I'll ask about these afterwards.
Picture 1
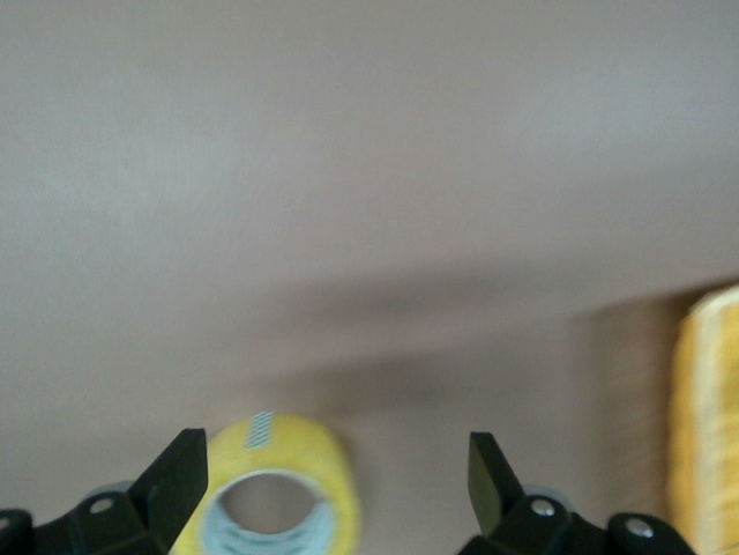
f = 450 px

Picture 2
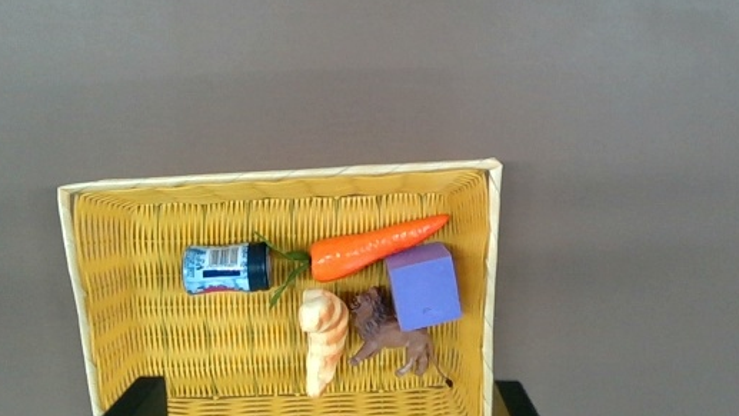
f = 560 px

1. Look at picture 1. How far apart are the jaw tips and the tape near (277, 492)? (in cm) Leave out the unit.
19.0
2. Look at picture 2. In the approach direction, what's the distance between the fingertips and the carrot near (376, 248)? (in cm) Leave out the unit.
36.6
